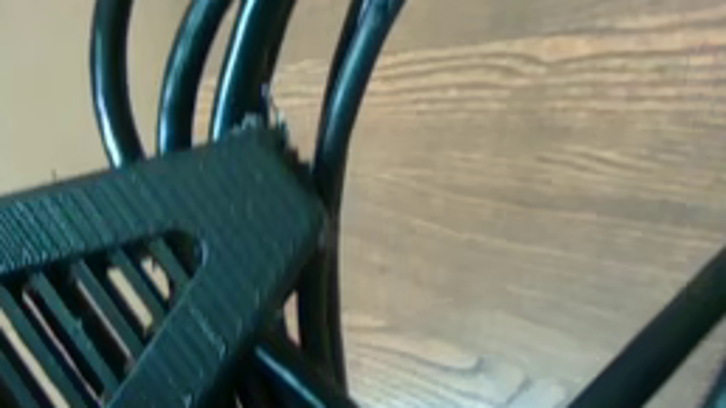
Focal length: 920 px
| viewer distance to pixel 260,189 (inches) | 4.4 |
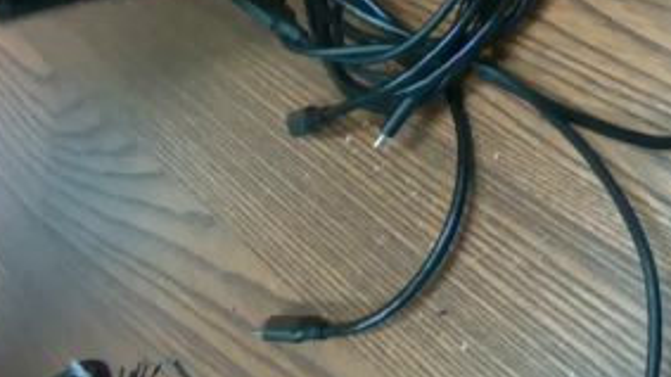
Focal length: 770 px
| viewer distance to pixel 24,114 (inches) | 20.1 |
